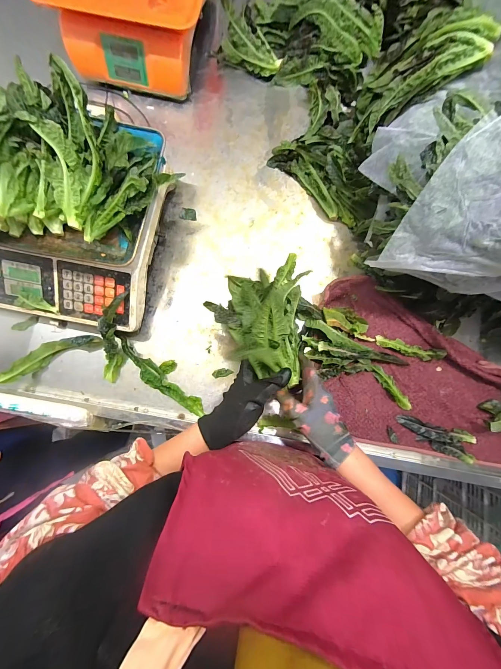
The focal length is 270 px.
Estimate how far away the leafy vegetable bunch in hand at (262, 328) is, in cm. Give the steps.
Endpoints: (290, 253), (290, 387)
Actual span ~ 20.0 cm
Span in the image = 387 - 253 = 134 px
Depth = focal length * actual span / span in the image = 270 * 20.0 / 134 = 40.3 cm
